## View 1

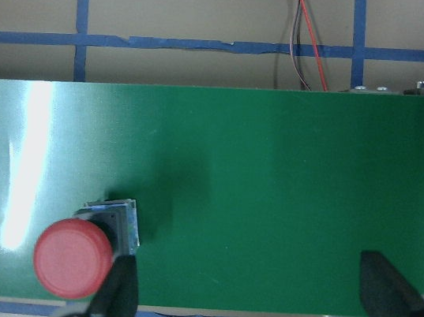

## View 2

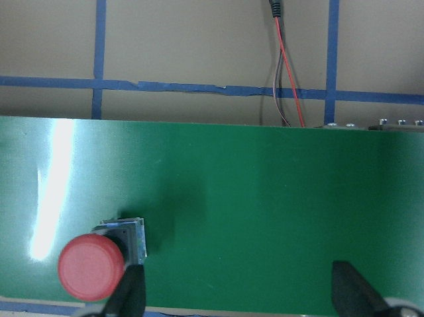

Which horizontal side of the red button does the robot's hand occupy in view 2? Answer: Right.
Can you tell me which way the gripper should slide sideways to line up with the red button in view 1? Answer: Left.
